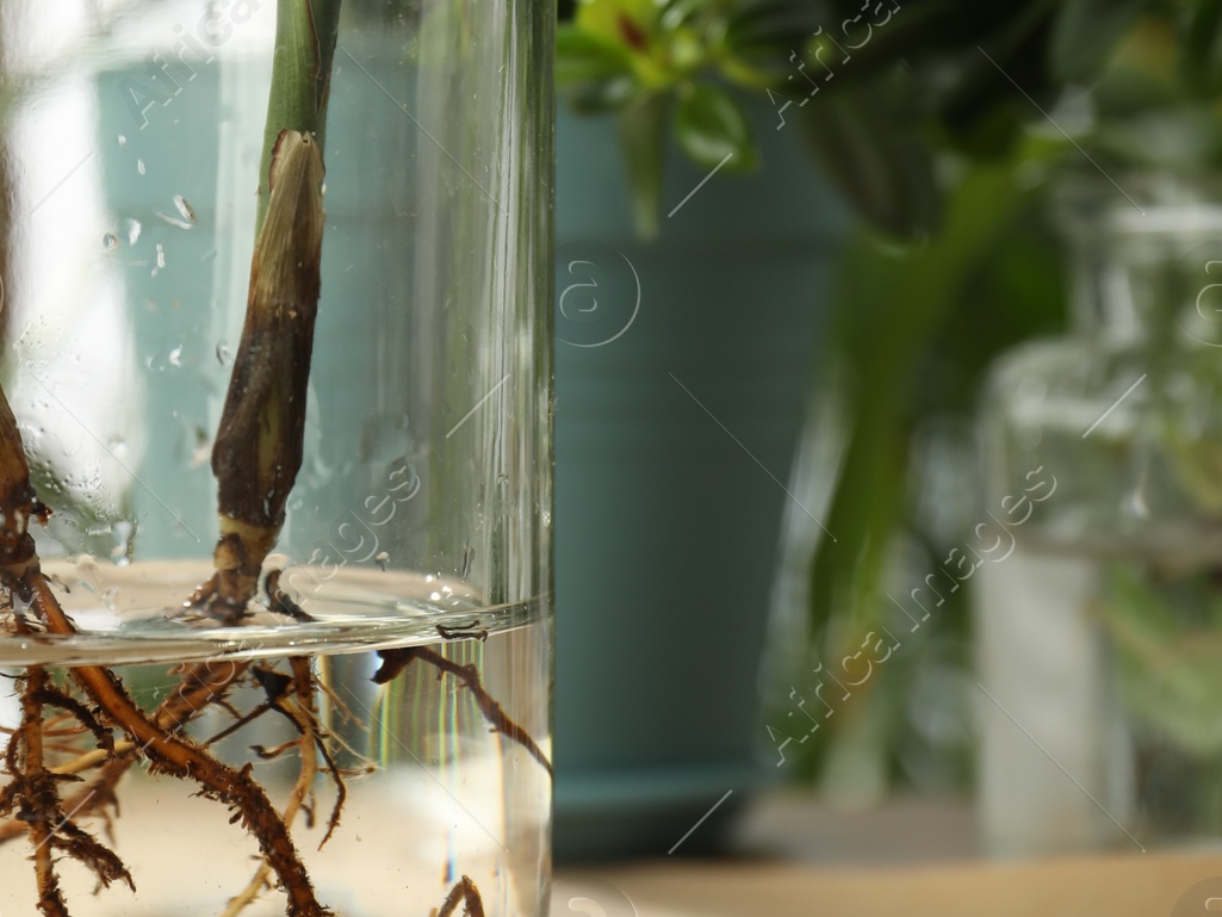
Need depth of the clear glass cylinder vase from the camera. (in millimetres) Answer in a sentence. Looking through the camera, the clear glass cylinder vase is about 348 mm away.
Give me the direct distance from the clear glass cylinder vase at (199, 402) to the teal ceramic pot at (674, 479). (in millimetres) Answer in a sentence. The direct distance between the clear glass cylinder vase at (199, 402) and the teal ceramic pot at (674, 479) works out to 189 mm.
